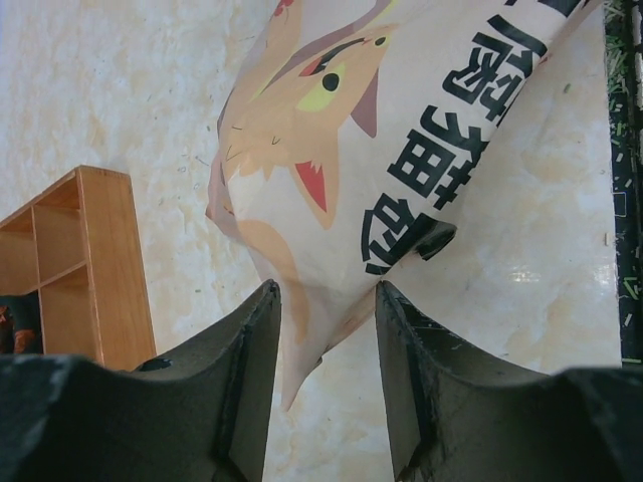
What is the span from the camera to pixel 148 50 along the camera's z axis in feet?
1.252

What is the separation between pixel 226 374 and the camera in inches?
3.00

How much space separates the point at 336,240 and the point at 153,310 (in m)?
0.273

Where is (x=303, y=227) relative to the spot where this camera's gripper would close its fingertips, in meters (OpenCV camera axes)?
(-0.010, -0.025, 0.004)

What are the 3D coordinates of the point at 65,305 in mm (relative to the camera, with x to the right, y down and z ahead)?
(-254, 62, 378)

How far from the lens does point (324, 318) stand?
155mm

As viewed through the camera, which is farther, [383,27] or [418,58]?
[383,27]

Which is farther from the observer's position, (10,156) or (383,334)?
(10,156)

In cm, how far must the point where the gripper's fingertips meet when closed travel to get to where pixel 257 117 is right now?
8.6

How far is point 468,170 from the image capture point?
122mm

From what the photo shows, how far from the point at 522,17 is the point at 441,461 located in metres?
0.119

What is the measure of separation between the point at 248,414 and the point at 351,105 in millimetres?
108

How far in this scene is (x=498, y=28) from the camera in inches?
4.59

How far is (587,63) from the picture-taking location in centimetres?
19.9

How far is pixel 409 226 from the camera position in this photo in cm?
12.9

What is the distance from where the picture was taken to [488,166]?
220 mm

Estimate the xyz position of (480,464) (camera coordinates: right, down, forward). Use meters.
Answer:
(0.023, 0.033, 0.058)

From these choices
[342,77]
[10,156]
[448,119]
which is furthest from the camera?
[10,156]

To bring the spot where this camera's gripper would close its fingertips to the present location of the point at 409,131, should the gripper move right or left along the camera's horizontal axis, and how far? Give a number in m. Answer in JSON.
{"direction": "right", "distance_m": 0.026}

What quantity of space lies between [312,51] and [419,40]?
0.073 meters

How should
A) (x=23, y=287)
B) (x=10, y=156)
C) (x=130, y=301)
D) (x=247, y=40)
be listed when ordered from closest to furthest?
1. (x=247, y=40)
2. (x=130, y=301)
3. (x=23, y=287)
4. (x=10, y=156)

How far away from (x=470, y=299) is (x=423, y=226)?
0.112 metres

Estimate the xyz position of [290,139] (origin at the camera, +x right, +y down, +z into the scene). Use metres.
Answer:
(-0.015, -0.042, 0.161)

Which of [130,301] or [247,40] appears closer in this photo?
[247,40]

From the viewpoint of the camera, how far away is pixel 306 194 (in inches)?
6.06

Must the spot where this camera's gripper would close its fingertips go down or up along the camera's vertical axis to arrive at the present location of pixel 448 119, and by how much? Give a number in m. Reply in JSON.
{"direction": "up", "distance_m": 0.057}

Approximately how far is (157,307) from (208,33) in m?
0.248
